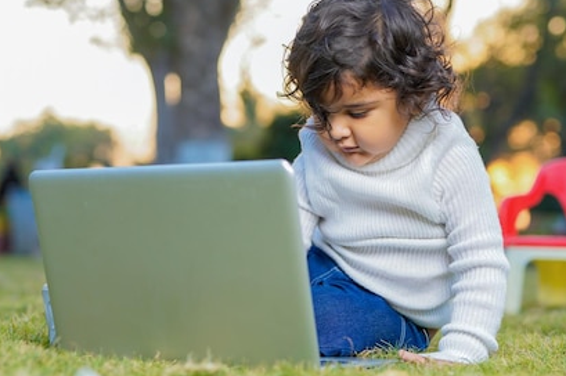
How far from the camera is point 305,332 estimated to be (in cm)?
220

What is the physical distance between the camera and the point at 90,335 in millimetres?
2480

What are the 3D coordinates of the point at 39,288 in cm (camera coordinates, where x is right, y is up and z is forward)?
(-140, -58, 570)

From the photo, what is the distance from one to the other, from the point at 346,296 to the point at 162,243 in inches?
31.8

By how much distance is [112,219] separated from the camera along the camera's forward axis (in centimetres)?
228

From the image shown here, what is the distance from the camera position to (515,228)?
609 centimetres

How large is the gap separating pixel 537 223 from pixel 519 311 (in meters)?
12.6

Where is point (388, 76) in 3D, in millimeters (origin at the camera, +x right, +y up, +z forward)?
(279, 296, 2659)

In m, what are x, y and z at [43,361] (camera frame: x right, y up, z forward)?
(-0.54, -0.39, 2.22)

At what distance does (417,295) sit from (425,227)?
0.71 feet

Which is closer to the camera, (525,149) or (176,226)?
(176,226)

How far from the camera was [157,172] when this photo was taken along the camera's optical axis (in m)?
2.19

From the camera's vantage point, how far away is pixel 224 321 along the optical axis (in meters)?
2.24

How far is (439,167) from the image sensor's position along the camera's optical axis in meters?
2.78

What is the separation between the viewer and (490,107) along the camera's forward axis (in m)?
26.0

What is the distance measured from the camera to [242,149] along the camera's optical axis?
668 inches

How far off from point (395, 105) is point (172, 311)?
0.85 m

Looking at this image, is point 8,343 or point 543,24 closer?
point 8,343

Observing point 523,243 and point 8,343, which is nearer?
point 8,343

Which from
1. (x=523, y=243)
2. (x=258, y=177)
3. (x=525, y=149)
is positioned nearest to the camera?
(x=258, y=177)

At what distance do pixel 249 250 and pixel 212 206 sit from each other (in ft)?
0.41

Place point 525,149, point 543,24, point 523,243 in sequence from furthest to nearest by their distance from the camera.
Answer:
point 525,149 > point 543,24 > point 523,243

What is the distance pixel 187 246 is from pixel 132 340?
0.35 meters
